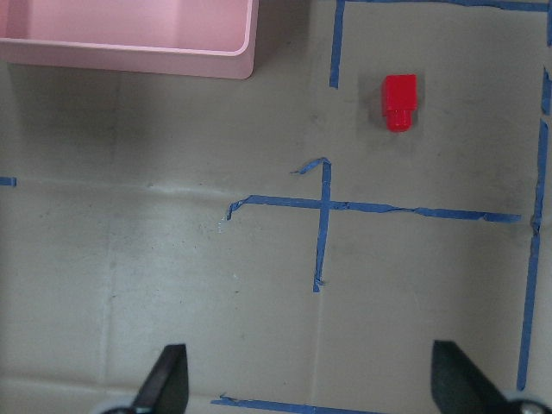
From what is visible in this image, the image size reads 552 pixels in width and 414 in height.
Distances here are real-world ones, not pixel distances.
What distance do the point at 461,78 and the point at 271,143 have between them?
0.745ft

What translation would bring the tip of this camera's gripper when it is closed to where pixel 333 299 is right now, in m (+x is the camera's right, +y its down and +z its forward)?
(0.053, 0.050, 0.306)

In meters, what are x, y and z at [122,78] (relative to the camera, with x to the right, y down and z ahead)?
(-0.183, -0.153, 0.474)

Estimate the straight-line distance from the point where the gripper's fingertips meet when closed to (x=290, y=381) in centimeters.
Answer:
34.4

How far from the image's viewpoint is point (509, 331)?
0.46 metres

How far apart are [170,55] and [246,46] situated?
74mm

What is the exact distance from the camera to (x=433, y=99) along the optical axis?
456mm

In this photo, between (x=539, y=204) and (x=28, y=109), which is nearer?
(x=539, y=204)

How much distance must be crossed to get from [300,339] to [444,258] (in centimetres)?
19.0

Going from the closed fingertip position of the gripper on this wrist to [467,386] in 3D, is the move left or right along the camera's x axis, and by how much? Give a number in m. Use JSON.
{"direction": "right", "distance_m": 0.044}

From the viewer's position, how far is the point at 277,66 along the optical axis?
0.46 meters

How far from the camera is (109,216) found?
47.9 cm

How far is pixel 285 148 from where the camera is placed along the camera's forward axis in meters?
0.47

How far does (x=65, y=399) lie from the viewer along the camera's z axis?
486mm

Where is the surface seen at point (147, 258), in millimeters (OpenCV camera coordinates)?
(-154, 61, 477)

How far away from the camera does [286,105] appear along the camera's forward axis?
0.46 m

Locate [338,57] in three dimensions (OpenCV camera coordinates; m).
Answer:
(0.070, -0.172, 0.460)

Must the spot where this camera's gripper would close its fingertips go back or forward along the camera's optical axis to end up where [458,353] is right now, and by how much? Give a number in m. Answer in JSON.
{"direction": "back", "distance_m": 0.028}

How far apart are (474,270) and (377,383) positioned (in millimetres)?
172

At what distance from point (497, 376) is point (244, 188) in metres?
0.36

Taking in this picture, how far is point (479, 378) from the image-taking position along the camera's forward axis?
0.12 m

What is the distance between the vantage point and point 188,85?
0.47 m

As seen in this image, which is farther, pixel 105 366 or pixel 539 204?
pixel 105 366

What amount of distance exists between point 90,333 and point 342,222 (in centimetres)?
33.1
